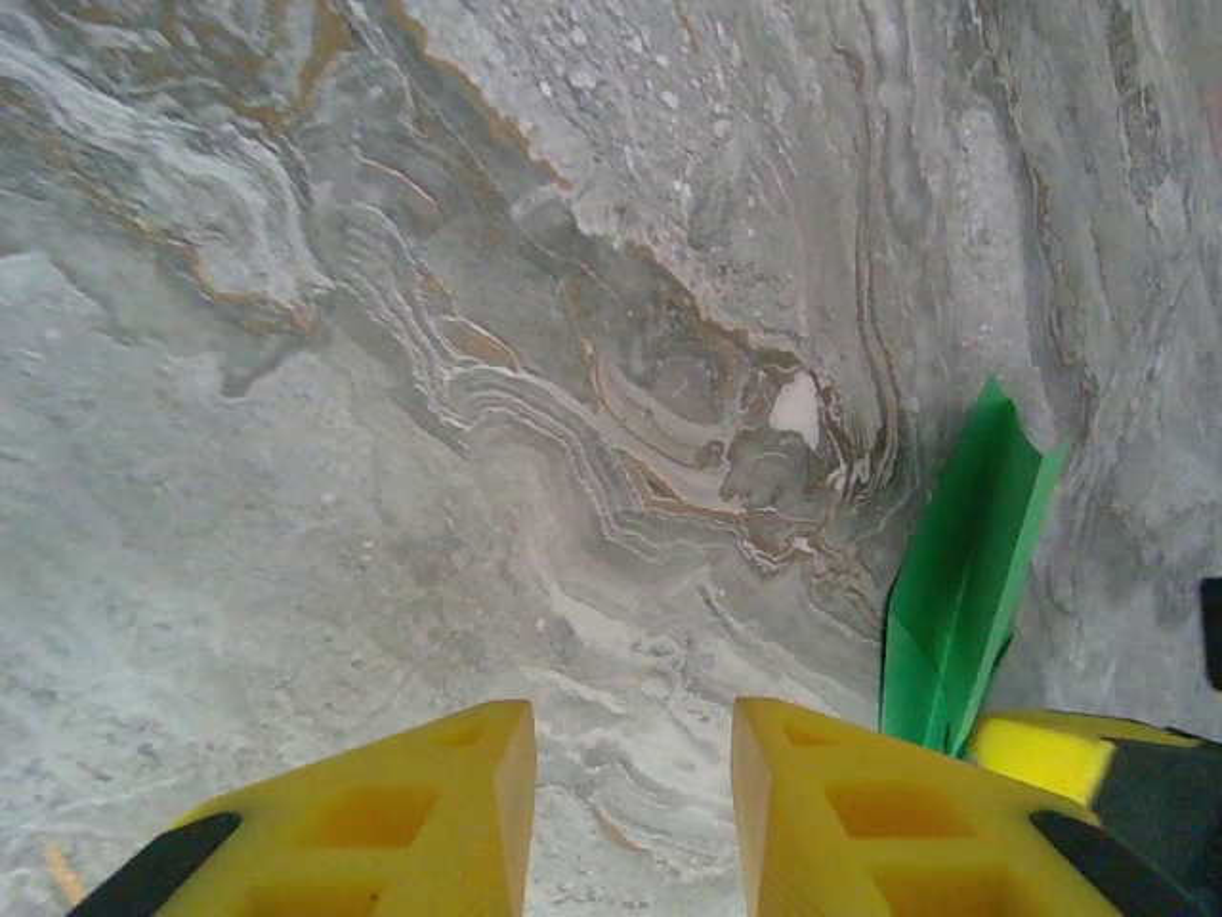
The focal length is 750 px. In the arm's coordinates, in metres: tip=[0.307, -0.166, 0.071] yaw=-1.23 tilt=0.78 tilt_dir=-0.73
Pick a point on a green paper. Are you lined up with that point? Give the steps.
Green paper: at (957, 591)
Going straight down, the gripper lands at: (425, 626)
Error right in the picture ~ 0.179 m
Error up in the picture ~ -0.024 m (as if seen from straight overhead; perspective puts the point's pixel above the landing spot)
Picture right, in the arm's axes = (cos(yaw), sin(yaw)) = (cos(-1.23), sin(-1.23)) = (0.334, -0.942)
Picture up, in the arm's axes = (-sin(yaw), cos(yaw)) = (0.942, 0.334)
Move = error right * picture right + error up * picture up = 0.179 * (0.334, -0.942) + (-0.024) * (0.942, 0.334) = (0.037, -0.177) m
Target = tip + move = (0.307, -0.166) + (0.037, -0.177) = (0.344, -0.343) m
Distance to move = sqrt(0.037**2 + (-0.177)**2) = 0.181 m
Lined up (within 0.02 m)? 0.181 >= 0.02, so no
